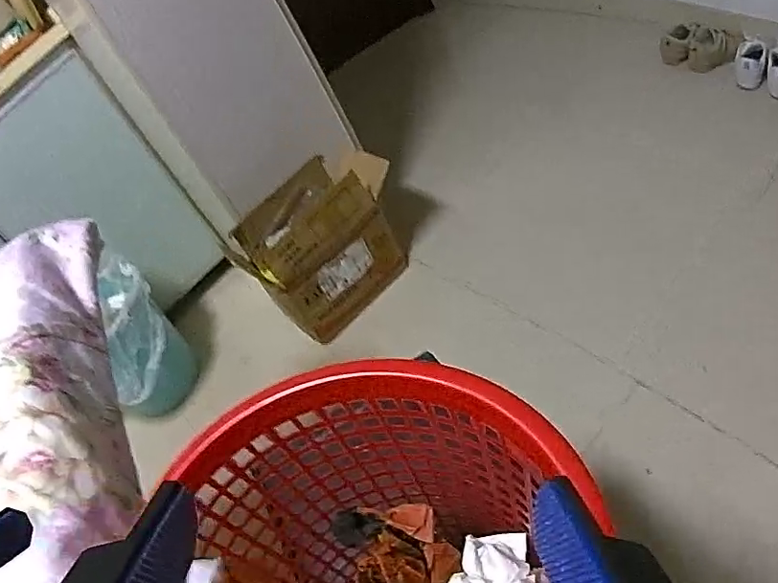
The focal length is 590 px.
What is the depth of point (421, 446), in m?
0.27
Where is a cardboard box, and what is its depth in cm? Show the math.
Pixel: (320, 247)
Edge pixels: (271, 295), (383, 186)
Span in pixels = √((383 − 271)² + (295 − 186)²) = 156 px
True span ≈ 30.4 cm
Depth = focal length × true span / span in pixels = 590 × 30.4 / 156 = 115.0 cm
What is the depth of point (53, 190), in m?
1.12
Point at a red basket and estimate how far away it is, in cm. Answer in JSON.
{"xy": [357, 433], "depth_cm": 27.4}
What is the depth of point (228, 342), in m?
1.35
